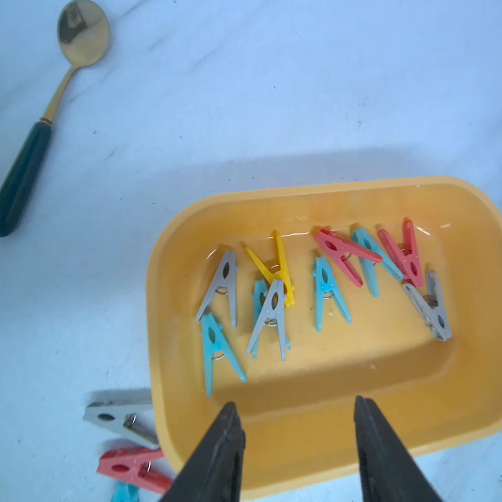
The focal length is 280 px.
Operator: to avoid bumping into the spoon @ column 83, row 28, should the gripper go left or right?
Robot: right
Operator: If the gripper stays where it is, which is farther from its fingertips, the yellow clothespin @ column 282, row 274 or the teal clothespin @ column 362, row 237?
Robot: teal clothespin
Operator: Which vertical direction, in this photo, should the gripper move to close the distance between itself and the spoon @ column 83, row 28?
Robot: up
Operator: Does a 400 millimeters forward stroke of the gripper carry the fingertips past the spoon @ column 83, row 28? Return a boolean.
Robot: true
